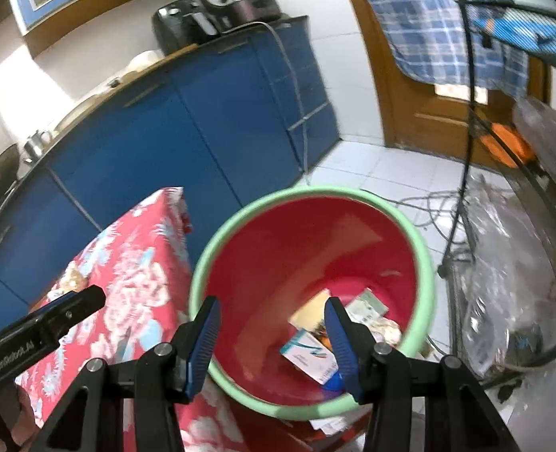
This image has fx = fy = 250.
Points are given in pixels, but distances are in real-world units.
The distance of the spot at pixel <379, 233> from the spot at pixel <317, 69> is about 118.4 centimeters.
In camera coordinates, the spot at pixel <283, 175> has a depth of 115.0 centimeters.
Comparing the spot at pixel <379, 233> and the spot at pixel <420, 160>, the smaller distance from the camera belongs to the spot at pixel <379, 233>.
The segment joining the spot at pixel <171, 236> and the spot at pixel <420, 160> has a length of 119.5 centimeters.
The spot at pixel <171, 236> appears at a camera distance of 33.5 centimeters.
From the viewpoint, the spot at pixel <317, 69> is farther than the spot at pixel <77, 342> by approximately 86.8 centimeters.
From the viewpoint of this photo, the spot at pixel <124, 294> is 26.1 centimeters away.
